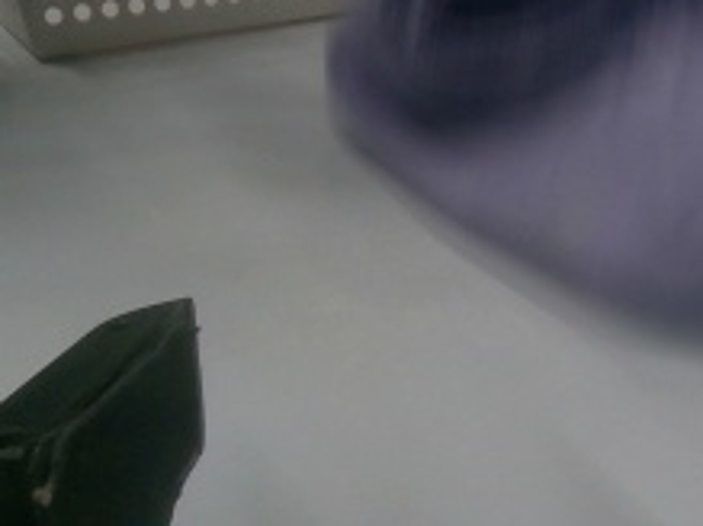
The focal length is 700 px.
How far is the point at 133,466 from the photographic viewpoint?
77 millimetres

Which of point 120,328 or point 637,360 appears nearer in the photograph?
point 120,328

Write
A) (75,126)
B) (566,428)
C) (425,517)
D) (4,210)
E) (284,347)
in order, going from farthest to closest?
(75,126) → (4,210) → (284,347) → (566,428) → (425,517)

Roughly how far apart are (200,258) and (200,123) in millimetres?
111

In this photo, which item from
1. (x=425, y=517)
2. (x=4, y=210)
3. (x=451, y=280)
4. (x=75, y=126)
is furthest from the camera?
(x=75, y=126)

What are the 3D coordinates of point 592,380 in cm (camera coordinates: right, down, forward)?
(7.7, 3.8, 21.5)

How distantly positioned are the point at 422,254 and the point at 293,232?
0.052 metres

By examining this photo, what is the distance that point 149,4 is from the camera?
41.8 centimetres

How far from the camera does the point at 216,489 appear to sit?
0.600 ft

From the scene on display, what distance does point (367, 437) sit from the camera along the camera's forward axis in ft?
0.644

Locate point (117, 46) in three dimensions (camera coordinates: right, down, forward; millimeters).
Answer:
(-133, -124, 423)

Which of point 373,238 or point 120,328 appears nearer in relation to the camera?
point 120,328

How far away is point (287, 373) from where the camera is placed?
0.217 meters

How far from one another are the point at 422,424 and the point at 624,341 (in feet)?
0.265

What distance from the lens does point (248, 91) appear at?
382mm

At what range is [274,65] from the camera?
16.08 inches

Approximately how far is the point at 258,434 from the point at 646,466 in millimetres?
110

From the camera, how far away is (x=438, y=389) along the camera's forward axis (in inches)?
8.34

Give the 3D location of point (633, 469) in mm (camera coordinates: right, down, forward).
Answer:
(80, 58, 186)

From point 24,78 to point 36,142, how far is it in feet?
0.243

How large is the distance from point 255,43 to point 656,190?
28.0cm

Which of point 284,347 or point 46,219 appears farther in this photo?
point 46,219

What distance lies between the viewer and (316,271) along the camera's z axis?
10.21 inches
